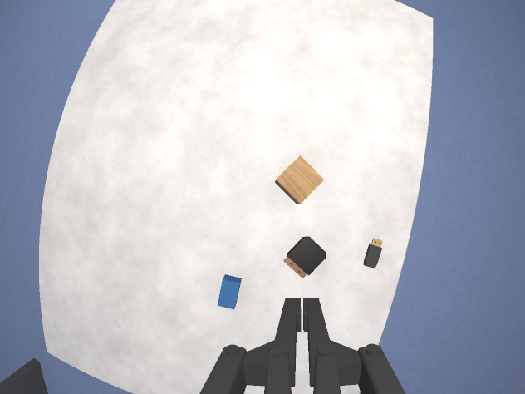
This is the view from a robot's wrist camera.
Move the jaws to point at the cube at (x=299, y=180): how far each way?
a) left by 0.2 cm; down by 5.4 cm
b) left by 0.2 cm; up by 5.4 cm
Answer:
b
Move the jaws to point at pixel (x=211, y=99): how far each way?
a) right by 11.8 cm; up by 16.4 cm
b) left by 11.8 cm; down by 16.4 cm
c) left by 11.8 cm; up by 16.4 cm
d) right by 11.8 cm; down by 16.4 cm
Answer:
c
What is the distance that the fingertips are from the plug at (x=305, y=257)?
a) 20.1 cm
b) 12.0 cm
Answer:
a
Which sits nearest the claw tips: the block at (x=229, y=292) or the plug at (x=373, y=253)?
a) the block
b) the plug
Answer:
a
